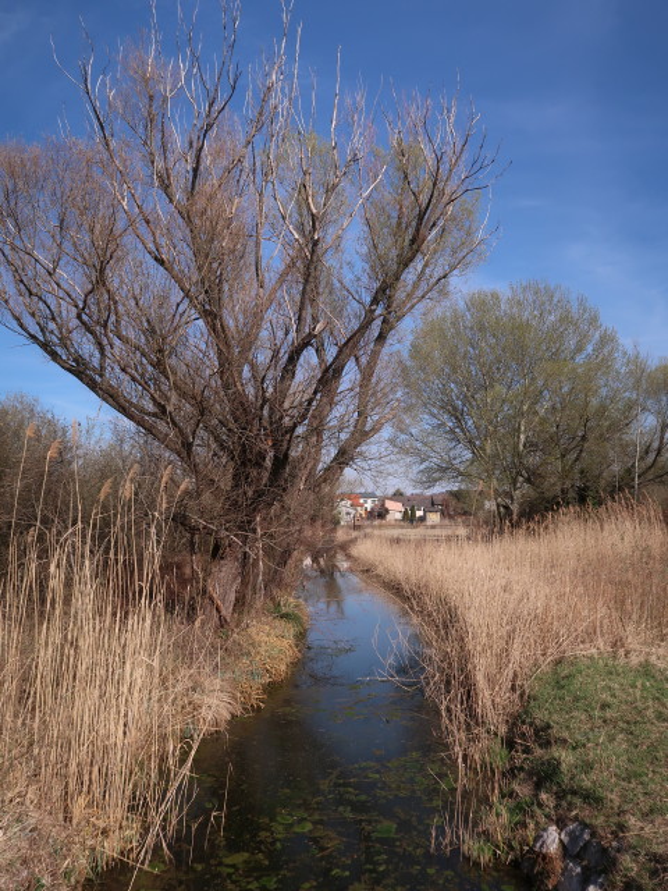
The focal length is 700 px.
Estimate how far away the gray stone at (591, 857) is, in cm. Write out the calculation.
Edges: (584, 845), (603, 869)
Real span ≈ 15.9 cm
Apparent span = √((603 − 584)² + (869 − 845)²) = 31 px
Distance from the camera = focal length × real span ÷ apparent span = 700 × 15.9 ÷ 31 = 359.0 cm
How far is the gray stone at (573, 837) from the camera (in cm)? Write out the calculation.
Edges: (588, 828), (566, 853)
Real span ≈ 18.4 cm
Apparent span = √((588 − 566)² + (853 − 828)²) = 33 px
Distance from the camera = focal length × real span ÷ apparent span = 700 × 18.4 ÷ 33 = 390.3 cm
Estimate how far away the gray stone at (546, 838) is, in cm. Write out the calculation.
Edges: (551, 825), (551, 855)
Real span ≈ 17.8 cm
Apparent span = 855 − 825 = 30 px
Distance from the camera = focal length × real span ÷ apparent span = 700 × 17.8 ÷ 30 = 415.3 cm
